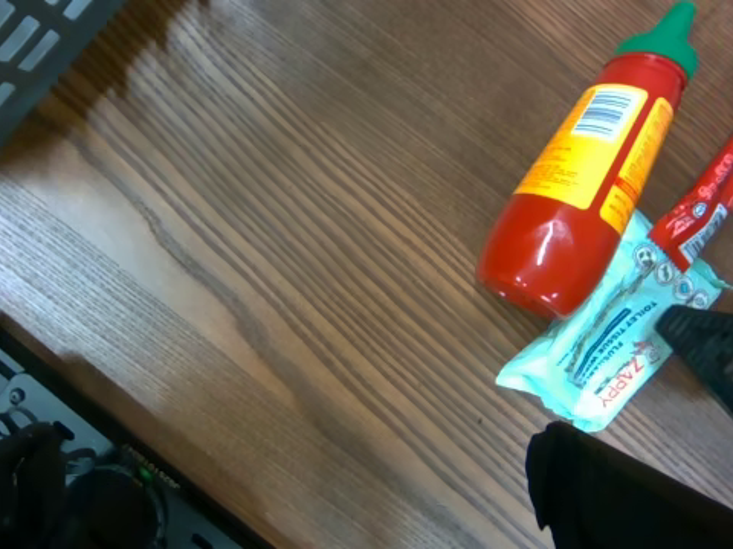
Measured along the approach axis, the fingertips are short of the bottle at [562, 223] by 0.164 metres.
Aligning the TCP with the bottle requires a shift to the right.
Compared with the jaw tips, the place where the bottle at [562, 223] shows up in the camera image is higher.
